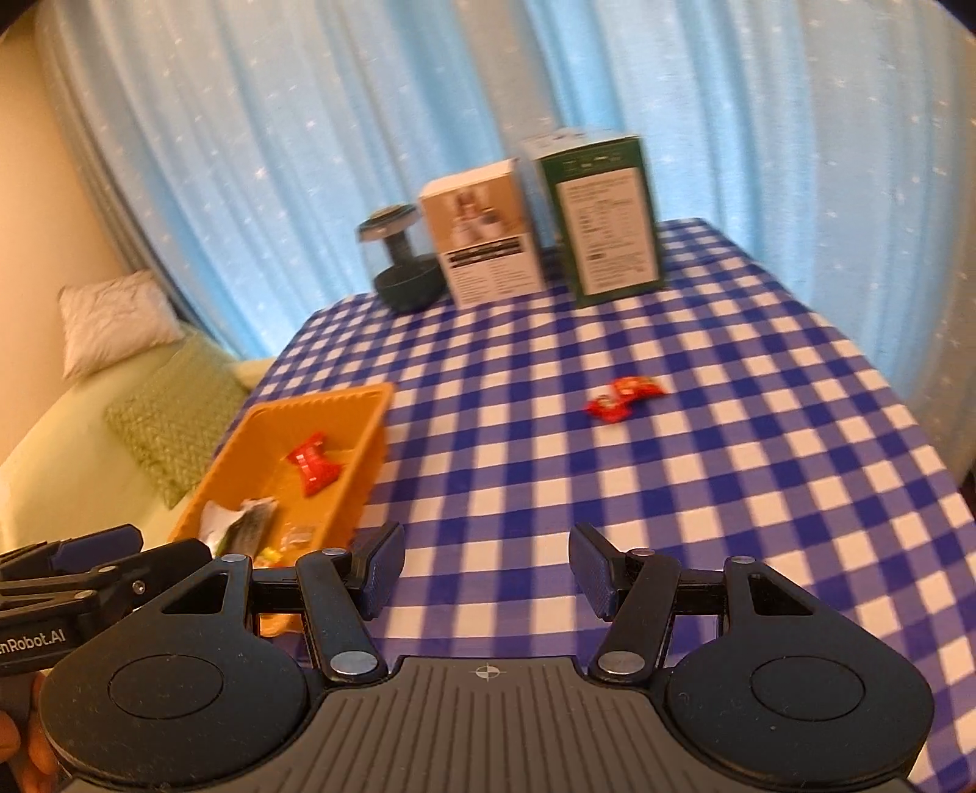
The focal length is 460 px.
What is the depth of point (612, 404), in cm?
40.1
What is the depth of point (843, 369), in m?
0.347
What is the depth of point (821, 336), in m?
0.388
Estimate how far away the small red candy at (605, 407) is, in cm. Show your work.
Physical size ≈ 3.6 cm
Opposite edges: (591, 400), (626, 417)
Apparent size = √((626 - 591)² + (417 - 400)²) = 39 px
Distance from the camera = focal length · physical size / apparent size = 460 · 3.6 / 39 = 42.5 cm
